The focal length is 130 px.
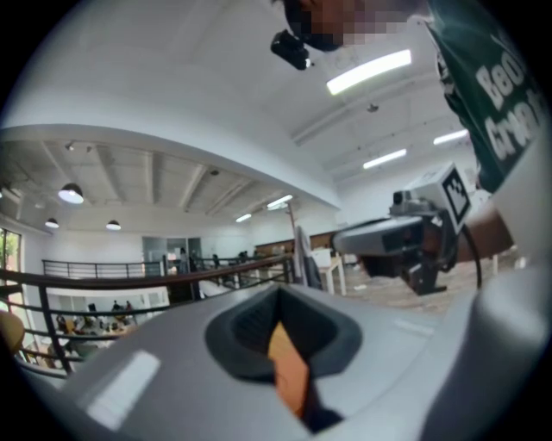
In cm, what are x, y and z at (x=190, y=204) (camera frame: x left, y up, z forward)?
(384.2, 68.0, 506.6)

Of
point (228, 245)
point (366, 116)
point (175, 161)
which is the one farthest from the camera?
point (228, 245)

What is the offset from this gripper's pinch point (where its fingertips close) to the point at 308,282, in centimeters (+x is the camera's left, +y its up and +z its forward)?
(-33.6, -65.7, 125.0)

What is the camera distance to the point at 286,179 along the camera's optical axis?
6.882ft

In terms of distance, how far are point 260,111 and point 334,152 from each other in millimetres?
2383

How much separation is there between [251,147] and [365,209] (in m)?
4.281

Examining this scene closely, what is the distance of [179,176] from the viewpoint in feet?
11.150

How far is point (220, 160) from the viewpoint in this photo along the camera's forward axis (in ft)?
4.294

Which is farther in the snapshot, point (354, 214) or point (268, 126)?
point (354, 214)

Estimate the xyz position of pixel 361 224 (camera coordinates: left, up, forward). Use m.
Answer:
(-0.121, -0.006, 0.169)

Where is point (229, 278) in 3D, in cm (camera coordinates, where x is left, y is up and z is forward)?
(144.0, -177.1, 359.0)

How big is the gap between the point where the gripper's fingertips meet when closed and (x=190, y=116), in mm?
1771

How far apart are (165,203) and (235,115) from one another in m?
5.378

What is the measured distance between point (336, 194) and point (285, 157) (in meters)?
2.870

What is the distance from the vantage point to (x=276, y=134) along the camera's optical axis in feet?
7.365

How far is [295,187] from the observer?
229.2 cm

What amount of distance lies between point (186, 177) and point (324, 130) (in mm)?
4149

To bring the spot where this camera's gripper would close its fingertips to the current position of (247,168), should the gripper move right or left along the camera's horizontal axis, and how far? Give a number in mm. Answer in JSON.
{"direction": "left", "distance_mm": 394}

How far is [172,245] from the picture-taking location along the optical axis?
5.108 metres

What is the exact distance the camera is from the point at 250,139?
1665 mm

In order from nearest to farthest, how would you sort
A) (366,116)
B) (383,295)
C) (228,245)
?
(383,295)
(366,116)
(228,245)

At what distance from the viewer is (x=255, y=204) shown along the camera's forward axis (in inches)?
218.89

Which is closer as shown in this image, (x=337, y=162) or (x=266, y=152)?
(x=266, y=152)

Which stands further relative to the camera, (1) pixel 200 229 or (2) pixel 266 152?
(1) pixel 200 229

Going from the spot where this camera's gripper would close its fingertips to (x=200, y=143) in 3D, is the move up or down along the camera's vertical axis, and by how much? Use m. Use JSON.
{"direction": "up", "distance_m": 0.829}

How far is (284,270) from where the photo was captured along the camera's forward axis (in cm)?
186.9

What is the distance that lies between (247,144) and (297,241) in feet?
4.720
